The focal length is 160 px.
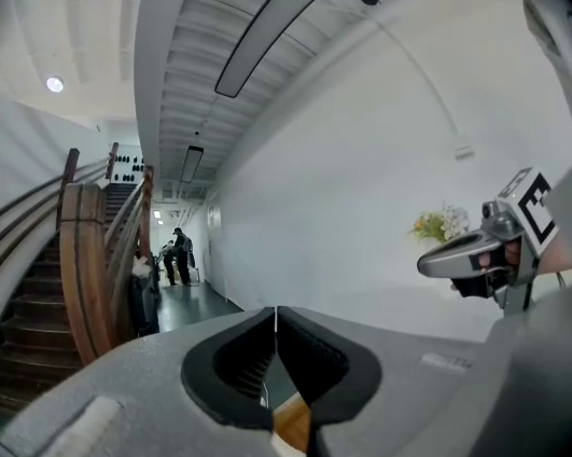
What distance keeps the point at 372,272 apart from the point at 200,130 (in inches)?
98.56

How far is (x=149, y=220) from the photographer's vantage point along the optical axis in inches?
81.96

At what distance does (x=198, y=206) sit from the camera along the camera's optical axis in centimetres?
390.5

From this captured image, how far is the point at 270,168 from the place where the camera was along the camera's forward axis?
1557 millimetres

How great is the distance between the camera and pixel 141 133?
135.7 centimetres

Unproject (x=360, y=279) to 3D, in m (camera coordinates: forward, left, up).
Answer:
(0.872, -0.428, -0.295)

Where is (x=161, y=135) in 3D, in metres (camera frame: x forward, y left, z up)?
(1.726, 1.730, 1.304)

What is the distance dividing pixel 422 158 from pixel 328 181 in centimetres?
57.1

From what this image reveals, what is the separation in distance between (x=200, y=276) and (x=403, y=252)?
453.8cm

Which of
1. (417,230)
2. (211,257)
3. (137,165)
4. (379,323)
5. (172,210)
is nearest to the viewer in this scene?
(417,230)

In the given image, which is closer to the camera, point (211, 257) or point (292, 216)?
point (292, 216)

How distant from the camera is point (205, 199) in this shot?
12.202 ft

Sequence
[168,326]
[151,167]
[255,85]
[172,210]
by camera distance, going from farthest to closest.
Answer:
1. [172,210]
2. [151,167]
3. [168,326]
4. [255,85]

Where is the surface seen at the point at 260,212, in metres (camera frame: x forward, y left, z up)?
(1.714, 0.276, 0.168)

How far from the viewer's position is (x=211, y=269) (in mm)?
3363

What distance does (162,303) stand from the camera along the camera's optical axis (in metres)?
2.29

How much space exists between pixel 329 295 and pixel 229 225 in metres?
1.86

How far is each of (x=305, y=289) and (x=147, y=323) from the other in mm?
1773

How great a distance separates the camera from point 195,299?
263.4cm

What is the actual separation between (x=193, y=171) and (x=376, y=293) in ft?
9.30

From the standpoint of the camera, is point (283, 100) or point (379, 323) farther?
point (283, 100)

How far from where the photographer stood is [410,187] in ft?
2.16

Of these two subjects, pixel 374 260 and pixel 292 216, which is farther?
pixel 292 216
